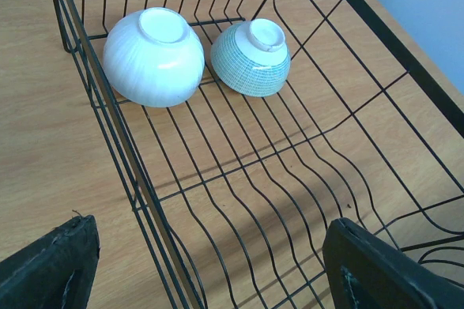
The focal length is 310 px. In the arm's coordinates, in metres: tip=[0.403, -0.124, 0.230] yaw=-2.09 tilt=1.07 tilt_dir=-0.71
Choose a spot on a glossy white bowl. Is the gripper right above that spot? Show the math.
Glossy white bowl: pixel (153, 52)
Spot straight below the gripper: (129, 294)
Gap right in the picture ≈ -0.017 m (measured parallel to the ground, though from here the point appears right of the landing spot)
Gap up in the picture ≈ 0.208 m
Picture right, in the arm's axes = (cos(yaw), sin(yaw)) = (cos(-2.09), sin(-2.09)) = (-0.496, -0.868)
Picture up, in the arm's axes = (-sin(yaw), cos(yaw)) = (0.868, -0.496)
Move = gap right × picture right + gap up × picture up = -0.017 × (-0.496, -0.868) + 0.208 × (0.868, -0.496) = (0.189, -0.088) m
New position = tip + move = (0.403, -0.124) + (0.189, -0.088) = (0.592, -0.212) m
Distance to move = √(0.189² + (-0.088)²) = 0.208 m
Lined up (within 0.02 m)? 0.208 ≥ 0.02, so no
